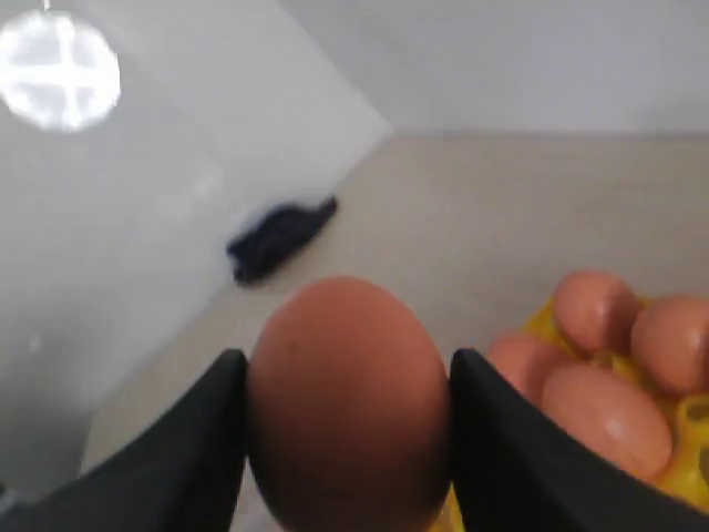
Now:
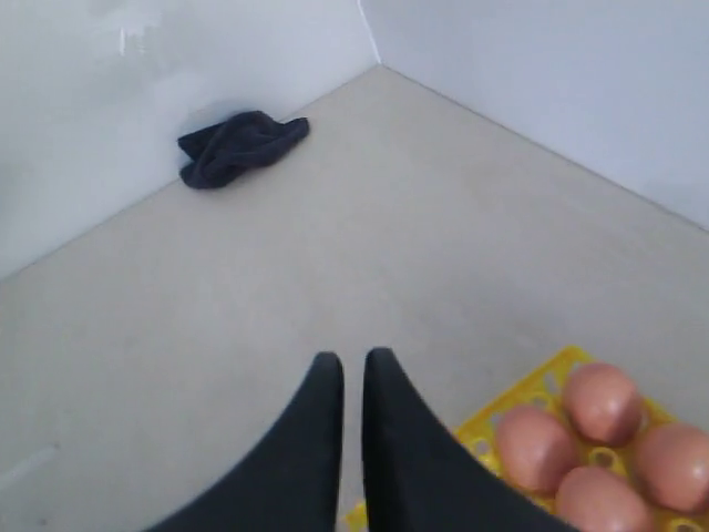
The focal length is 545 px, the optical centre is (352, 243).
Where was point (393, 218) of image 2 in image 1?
[411, 245]
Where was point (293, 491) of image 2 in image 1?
on the gripper
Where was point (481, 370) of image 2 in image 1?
hidden
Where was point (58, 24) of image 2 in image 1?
[102, 176]
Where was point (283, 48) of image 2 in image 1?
[297, 142]
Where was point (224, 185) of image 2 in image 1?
[267, 274]
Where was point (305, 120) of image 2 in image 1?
[332, 197]
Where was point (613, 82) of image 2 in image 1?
[554, 34]
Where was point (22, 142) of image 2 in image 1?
[93, 283]
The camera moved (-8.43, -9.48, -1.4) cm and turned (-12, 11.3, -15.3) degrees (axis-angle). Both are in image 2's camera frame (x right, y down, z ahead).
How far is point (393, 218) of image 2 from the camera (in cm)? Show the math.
In image 1: (411, 245)
Lens distortion: small
Without the rotation = (411, 245) rotated by (12, -11.3, 15.3) degrees = (317, 132)
Disparity in y = 132 - 218 = -86 px
Pixels from centre = 132 - 243 = -111 px
Depth = (focal length · move down - pixels from centre · move ahead) / disparity = (545 · (-9.48) - (-111) · (-1.4)) / (-86) = (-5166.6 - 155.4) / (-86) = -5322 / (-86) = 61.9 cm
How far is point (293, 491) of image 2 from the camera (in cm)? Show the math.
In image 1: it moves with the camera, so can't triangulate
Depth ≈ 6.9 cm
